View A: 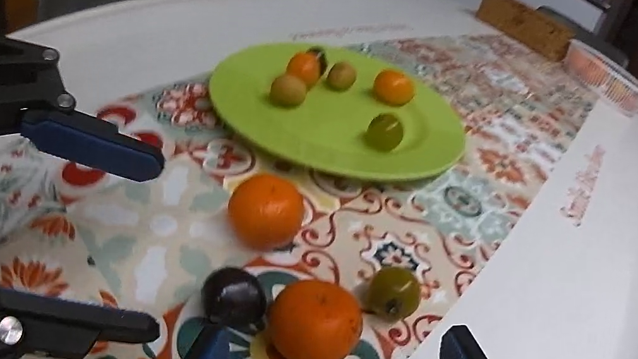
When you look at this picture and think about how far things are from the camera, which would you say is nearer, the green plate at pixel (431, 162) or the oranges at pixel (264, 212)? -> The oranges.
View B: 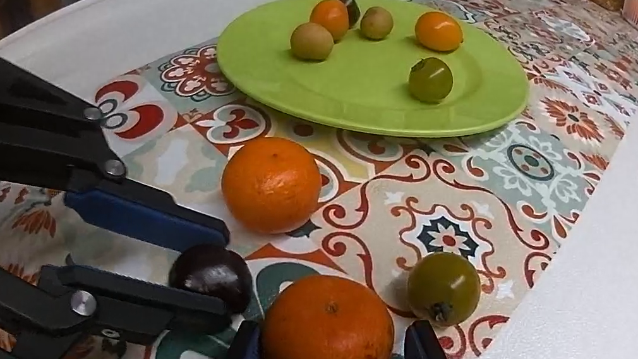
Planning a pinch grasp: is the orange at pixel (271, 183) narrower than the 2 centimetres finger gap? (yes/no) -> No.
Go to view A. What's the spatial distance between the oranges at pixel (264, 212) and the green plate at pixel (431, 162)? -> 13.8 centimetres.
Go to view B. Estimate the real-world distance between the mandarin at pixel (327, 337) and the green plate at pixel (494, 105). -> 17.6 centimetres.
